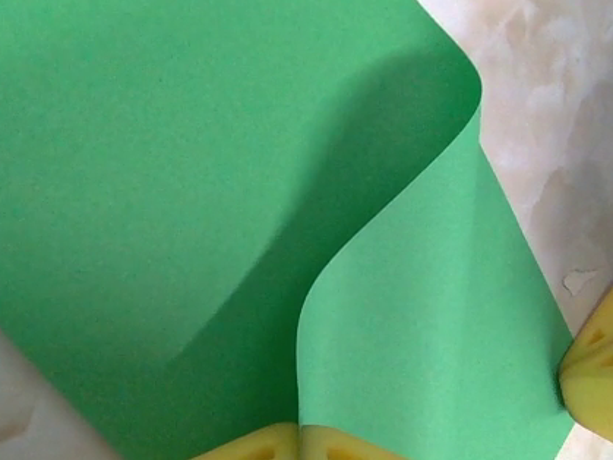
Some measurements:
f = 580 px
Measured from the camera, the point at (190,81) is 0.093 meters away.
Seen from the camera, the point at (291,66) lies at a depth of 0.104 meters.
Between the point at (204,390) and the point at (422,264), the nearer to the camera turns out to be the point at (204,390).
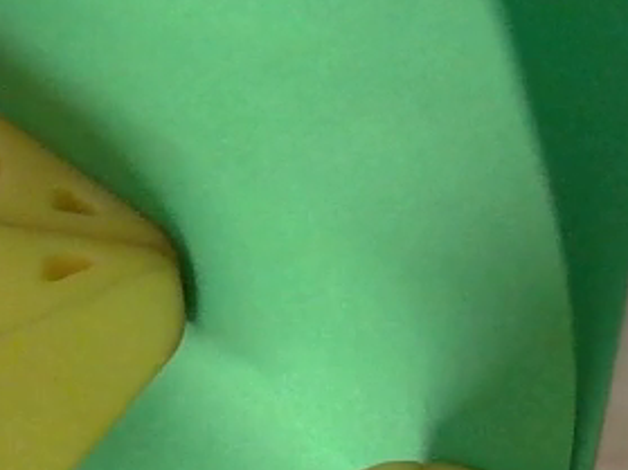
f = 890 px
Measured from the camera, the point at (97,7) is 0.113 meters away.
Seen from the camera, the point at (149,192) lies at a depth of 0.113 meters.
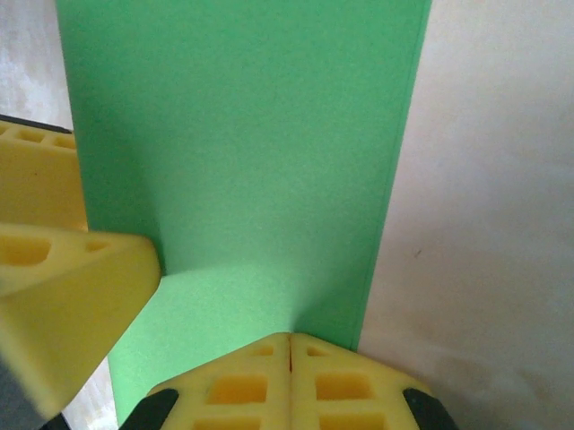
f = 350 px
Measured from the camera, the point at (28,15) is 0.189 meters away.
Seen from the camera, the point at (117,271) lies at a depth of 0.083 meters.
